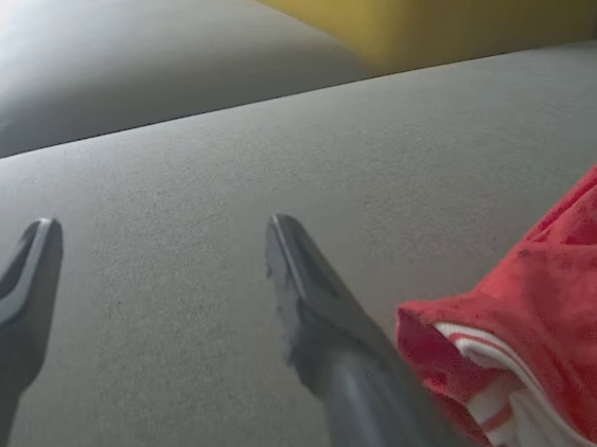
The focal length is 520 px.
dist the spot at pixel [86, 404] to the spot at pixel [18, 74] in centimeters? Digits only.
55.5
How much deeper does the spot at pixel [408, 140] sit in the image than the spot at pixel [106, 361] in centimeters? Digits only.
17.0
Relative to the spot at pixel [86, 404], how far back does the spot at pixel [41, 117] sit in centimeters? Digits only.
34.5
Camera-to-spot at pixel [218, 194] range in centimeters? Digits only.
34.3
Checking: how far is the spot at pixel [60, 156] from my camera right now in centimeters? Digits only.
39.6
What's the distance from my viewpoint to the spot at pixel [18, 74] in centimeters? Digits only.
61.5
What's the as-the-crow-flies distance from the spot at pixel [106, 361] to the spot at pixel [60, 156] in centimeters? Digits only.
22.4
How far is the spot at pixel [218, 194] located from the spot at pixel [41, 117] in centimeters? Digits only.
35.0
